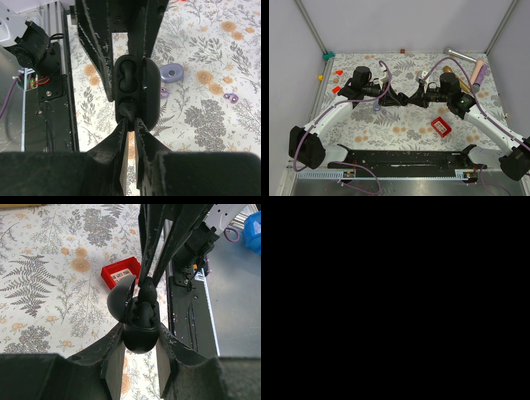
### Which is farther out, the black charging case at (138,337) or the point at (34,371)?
black charging case at (138,337)

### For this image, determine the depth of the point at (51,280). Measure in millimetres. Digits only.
408

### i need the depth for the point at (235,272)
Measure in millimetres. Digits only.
610

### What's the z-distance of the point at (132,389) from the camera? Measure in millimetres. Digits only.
349

